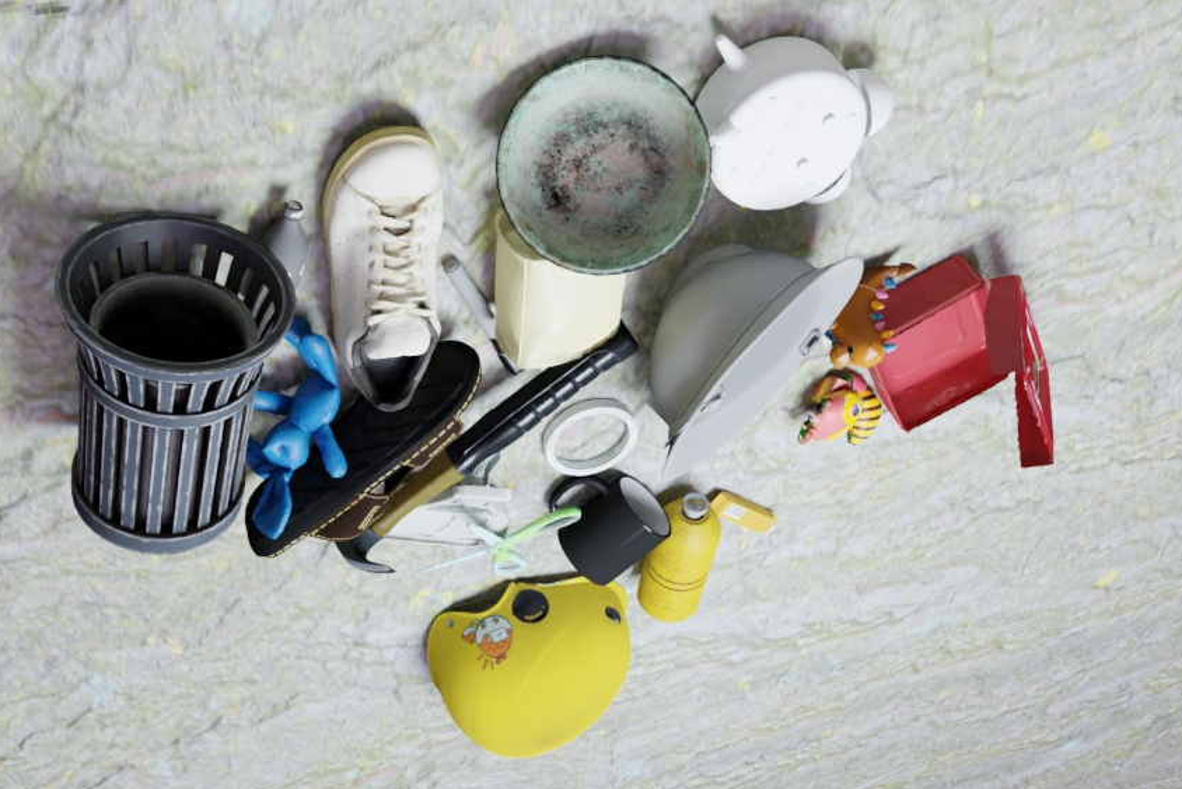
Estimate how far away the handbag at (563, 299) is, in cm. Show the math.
Edges: (505, 213), (505, 357)
Real span parallel to the image plane: about 11.7 cm
Span in pixels = 357 - 213 = 144 px
Focal length: about 1290 px
Depth = focal length * real span / span in pixels = 1290 * 11.7 / 144 = 104.8 cm
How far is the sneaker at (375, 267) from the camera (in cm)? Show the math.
Edges: (382, 126), (382, 410)
Real span parallel to the image plane: about 21.8 cm
Span in pixels = 410 - 126 = 284 px
Depth = focal length * real span / span in pixels = 1290 * 21.8 / 284 = 99.0 cm
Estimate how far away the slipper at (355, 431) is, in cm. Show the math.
Edges: (256, 556), (472, 347)
Real span parallel to the image plane: about 26.1 cm
Span in pixels = sqrt((472 - 256)^2 + (556 - 347)^2) = 301 px
Depth = focal length * real span / span in pixels = 1290 * 26.1 / 301 = 111.9 cm
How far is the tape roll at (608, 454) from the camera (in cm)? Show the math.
Edges: (542, 436), (637, 436)
Real span parallel to the image plane: about 9.2 cm
Span in pixels = 637 - 542 = 95 px
Depth = focal length * real span / span in pixels = 1290 * 9.2 / 95 = 124.9 cm
